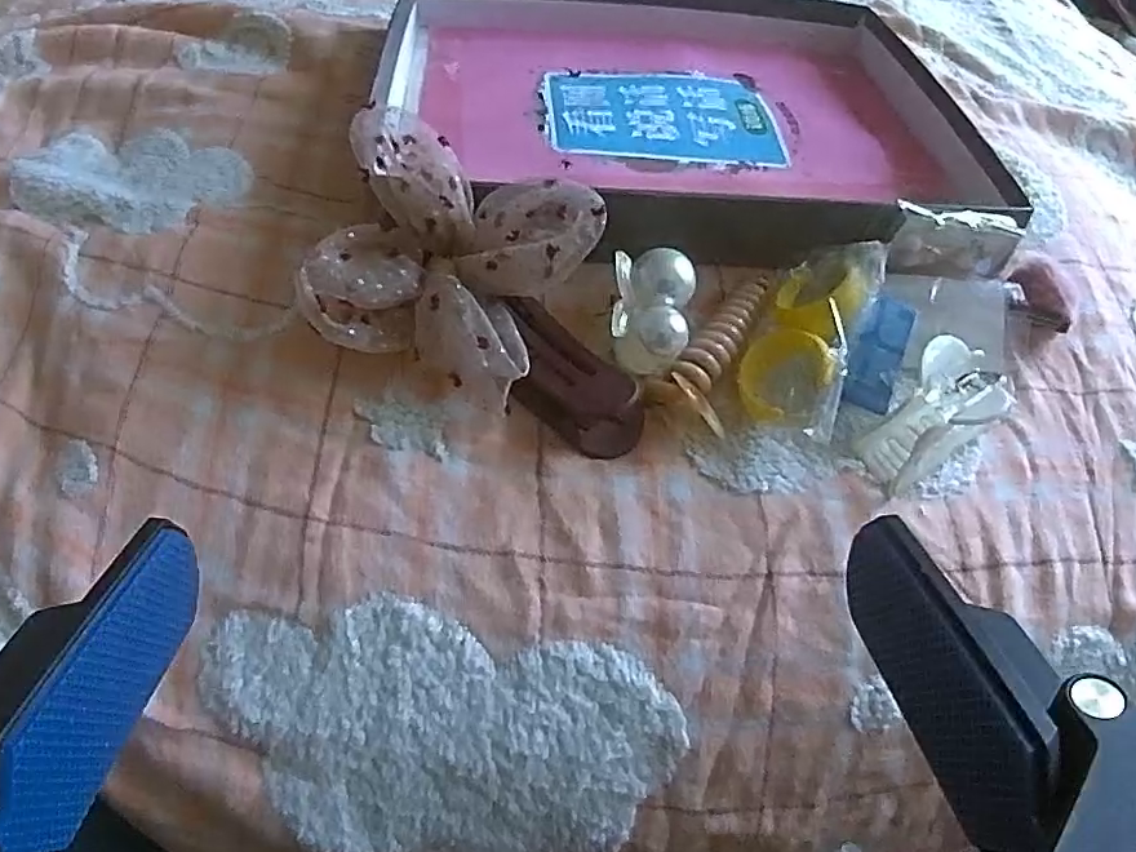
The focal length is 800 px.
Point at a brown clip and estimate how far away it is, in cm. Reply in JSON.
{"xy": [573, 389], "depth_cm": 27.1}
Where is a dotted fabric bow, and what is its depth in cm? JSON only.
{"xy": [424, 278], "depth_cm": 27.3}
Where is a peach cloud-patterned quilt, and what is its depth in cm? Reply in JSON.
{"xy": [480, 669], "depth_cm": 22.2}
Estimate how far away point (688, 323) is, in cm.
30.7
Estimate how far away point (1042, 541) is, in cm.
24.7
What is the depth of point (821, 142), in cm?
39.9
